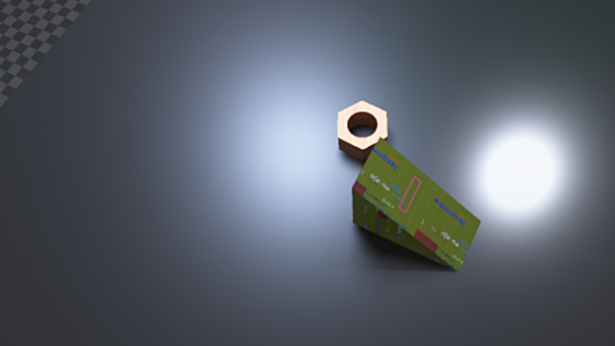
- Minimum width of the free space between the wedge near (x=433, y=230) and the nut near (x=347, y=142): 0.018 m
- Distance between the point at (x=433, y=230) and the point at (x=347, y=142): 0.097 m
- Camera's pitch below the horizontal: 63°
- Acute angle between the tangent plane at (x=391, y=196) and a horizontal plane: 37°
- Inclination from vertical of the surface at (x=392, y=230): 0°
